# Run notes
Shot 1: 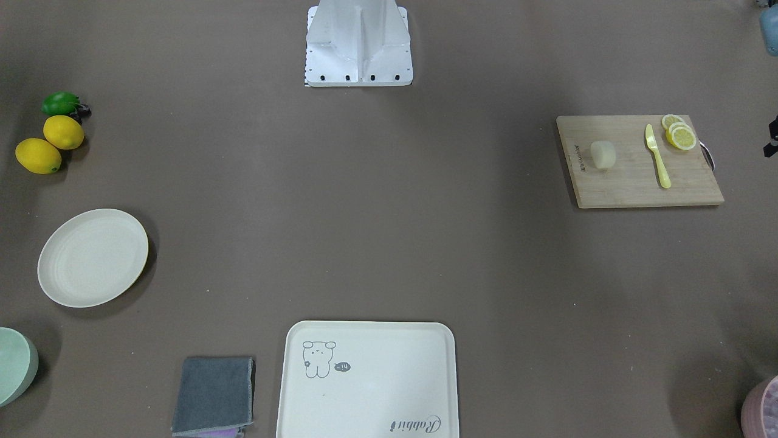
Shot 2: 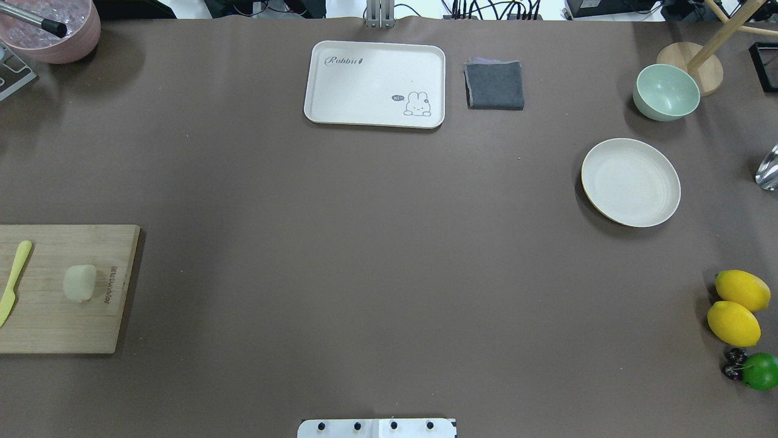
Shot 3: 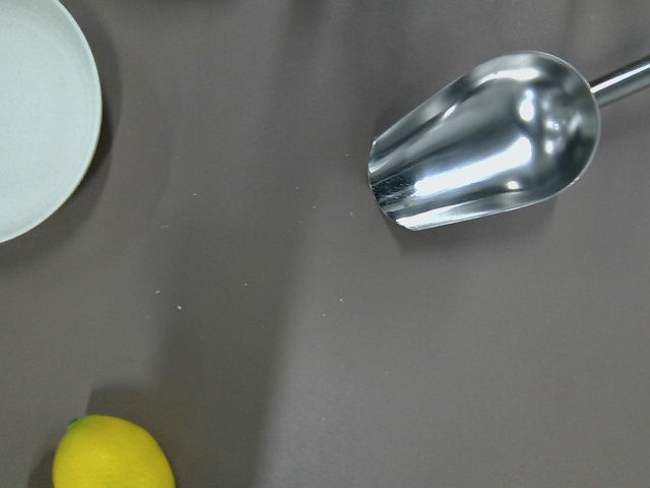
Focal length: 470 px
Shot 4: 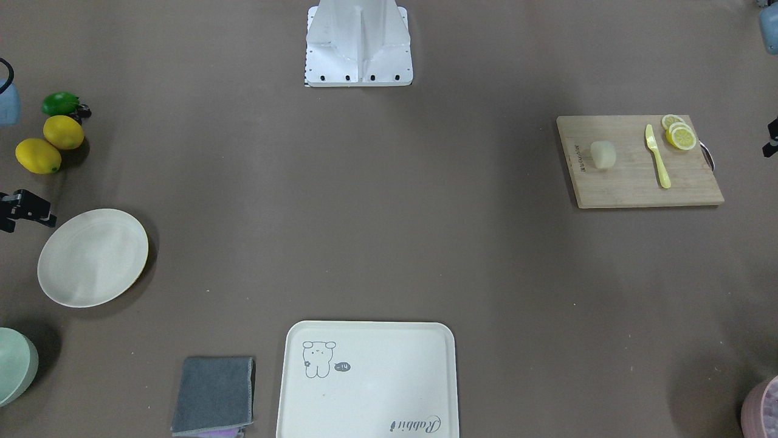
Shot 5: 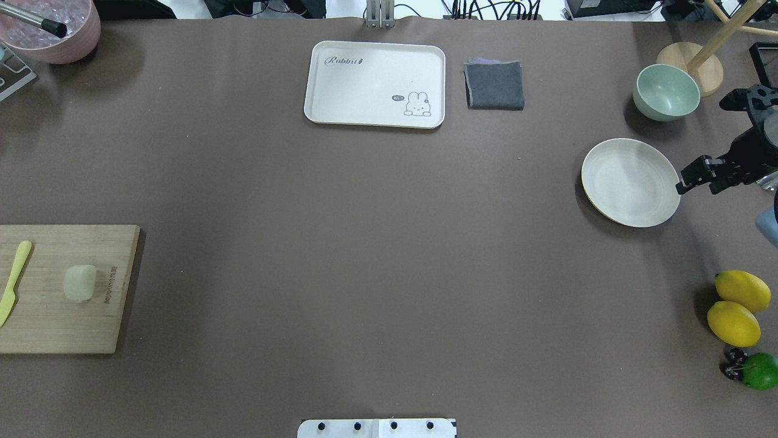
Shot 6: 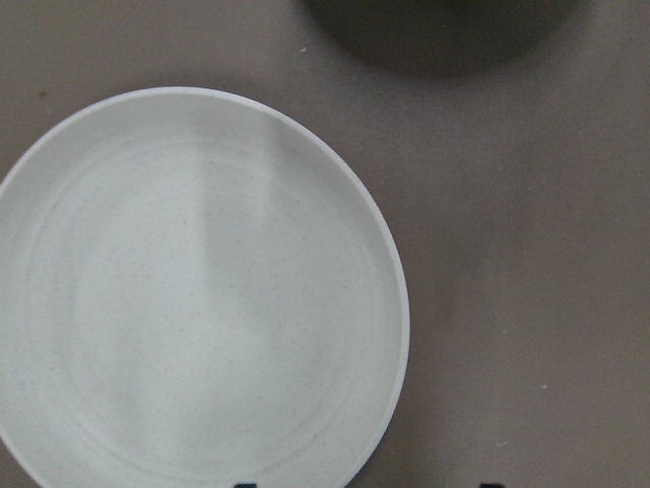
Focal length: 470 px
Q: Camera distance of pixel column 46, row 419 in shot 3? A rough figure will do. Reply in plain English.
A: The z-distance from the camera to pixel column 46, row 419 in shot 3 is 35 cm.
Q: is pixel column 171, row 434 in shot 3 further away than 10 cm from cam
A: yes
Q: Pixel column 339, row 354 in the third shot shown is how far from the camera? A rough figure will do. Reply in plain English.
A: The z-distance from the camera to pixel column 339, row 354 in the third shot shown is 34 cm.
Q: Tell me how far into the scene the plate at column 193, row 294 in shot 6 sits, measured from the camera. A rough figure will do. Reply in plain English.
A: The image puts the plate at column 193, row 294 in shot 6 at a depth of 23 cm.
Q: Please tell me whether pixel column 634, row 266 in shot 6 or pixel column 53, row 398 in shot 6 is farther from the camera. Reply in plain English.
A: Comparing pixel column 53, row 398 in shot 6 and pixel column 634, row 266 in shot 6, the more distant object is pixel column 53, row 398 in shot 6.
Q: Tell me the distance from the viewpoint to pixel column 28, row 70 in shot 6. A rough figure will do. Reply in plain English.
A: Pixel column 28, row 70 in shot 6 lies at roughly 23 cm from the camera.
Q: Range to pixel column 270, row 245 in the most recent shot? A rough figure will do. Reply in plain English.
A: The camera is separated from pixel column 270, row 245 in the most recent shot by 22 cm.
